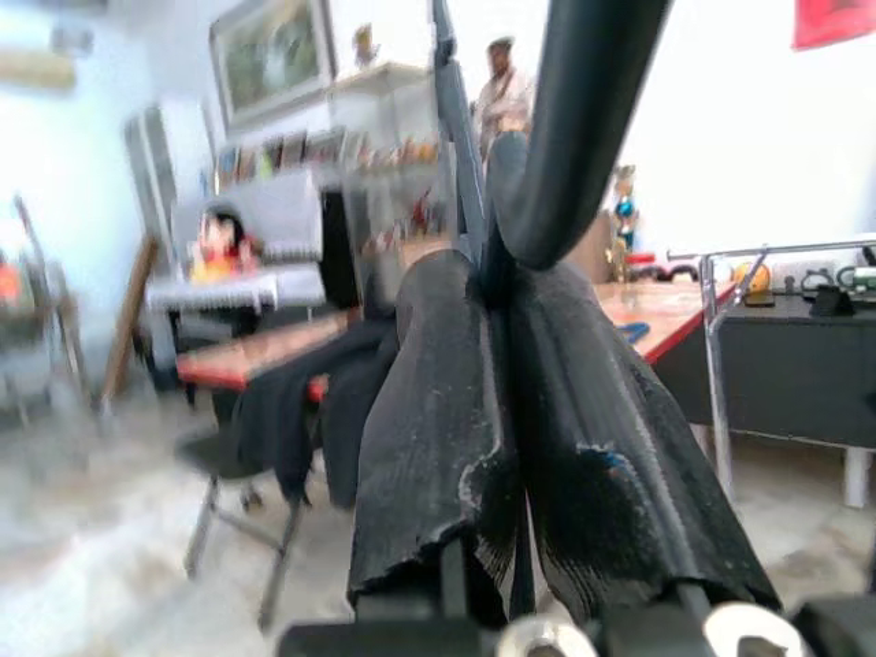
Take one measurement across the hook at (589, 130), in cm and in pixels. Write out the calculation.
Physical span ≈ 1.0 cm
Endpoints: (534, 111), (622, 142)
Span in the image = √((622 - 534)² + (142 - 111)²) = 93 px
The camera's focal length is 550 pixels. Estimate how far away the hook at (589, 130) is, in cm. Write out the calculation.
Distance = focal length · physical span / span in the image = 550 · 1.0 / 93 = 5.9 cm
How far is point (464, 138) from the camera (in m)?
0.106
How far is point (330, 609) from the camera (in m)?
1.256
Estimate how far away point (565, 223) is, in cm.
6.8
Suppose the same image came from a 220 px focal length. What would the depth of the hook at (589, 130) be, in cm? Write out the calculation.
Distance = focal length · physical span / span in the image = 220 · 1.0 / 93 = 2.4 cm
